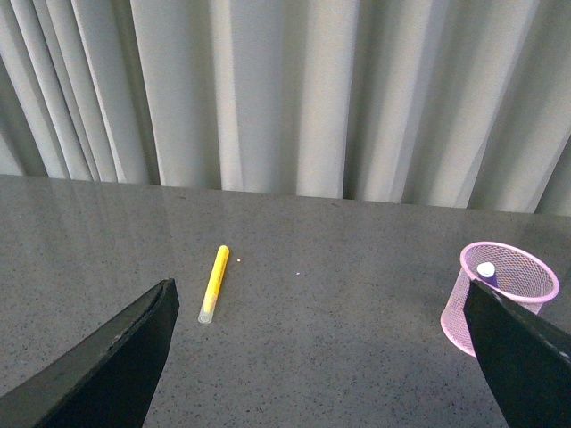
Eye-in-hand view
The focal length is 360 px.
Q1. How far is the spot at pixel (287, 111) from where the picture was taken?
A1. approximately 62.5 cm

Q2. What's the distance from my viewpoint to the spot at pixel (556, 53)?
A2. approximately 54.3 cm

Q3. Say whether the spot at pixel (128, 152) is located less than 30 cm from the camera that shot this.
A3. no

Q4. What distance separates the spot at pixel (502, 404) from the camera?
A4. approximately 8.5 cm

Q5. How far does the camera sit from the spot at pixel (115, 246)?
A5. approximately 52.7 cm

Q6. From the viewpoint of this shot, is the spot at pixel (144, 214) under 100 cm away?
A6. yes

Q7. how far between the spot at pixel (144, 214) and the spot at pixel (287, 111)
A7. approximately 30.3 cm

